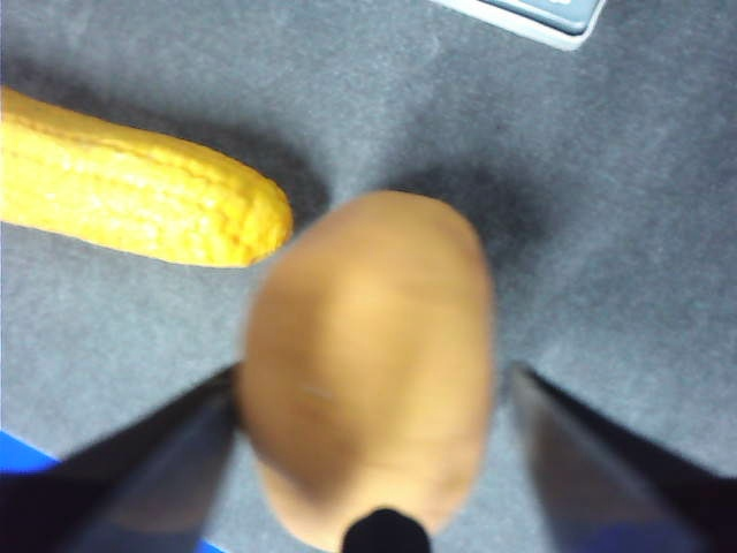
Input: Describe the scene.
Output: A gripper with dark fingers holds a blurry, tan-brown, potato-like object close to the camera. A yellow corn cob lies to the left on a dark grey surface. Part of a pale-edged grey object shows at the top, and a bit of bright blue is visible at the lower left.
Input: what is distance between pixel (579, 80) and the potato seen at (369, 345)
Reply in plain English.
Output: Around 98 millimetres.
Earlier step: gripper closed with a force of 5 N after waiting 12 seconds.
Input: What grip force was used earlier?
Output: 5 N
Input: How much is the distance from pixel (319, 206) to pixel (357, 288)? Reply in plain English.
Output: Around 67 millimetres.
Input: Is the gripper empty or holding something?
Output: Holding something
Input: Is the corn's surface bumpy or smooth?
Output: Bumpy
